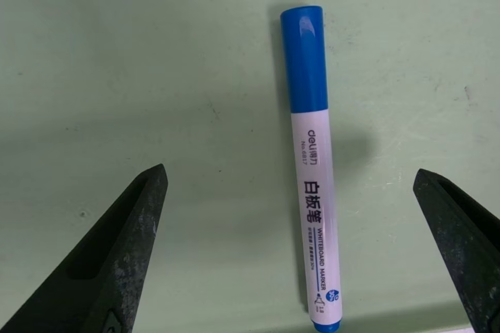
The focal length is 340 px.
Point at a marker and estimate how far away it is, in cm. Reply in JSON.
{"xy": [302, 27], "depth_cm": 12.3}
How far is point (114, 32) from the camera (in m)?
0.134
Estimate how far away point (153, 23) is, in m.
0.134
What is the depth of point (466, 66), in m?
0.143
